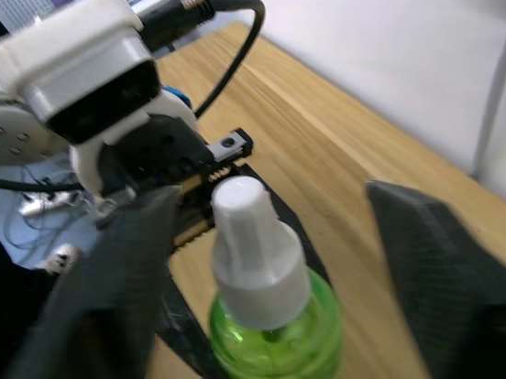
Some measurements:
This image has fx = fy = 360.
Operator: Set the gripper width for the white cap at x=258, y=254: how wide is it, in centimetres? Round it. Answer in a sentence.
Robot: The breadth of the white cap at x=258, y=254 is about 2 centimetres.
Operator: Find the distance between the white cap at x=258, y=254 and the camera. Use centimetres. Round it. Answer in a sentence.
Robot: The white cap at x=258, y=254 has a depth from the camera of 9 centimetres.
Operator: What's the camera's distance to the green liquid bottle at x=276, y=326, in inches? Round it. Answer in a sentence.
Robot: From the viewpoint of this photo, the green liquid bottle at x=276, y=326 is 4 inches away.
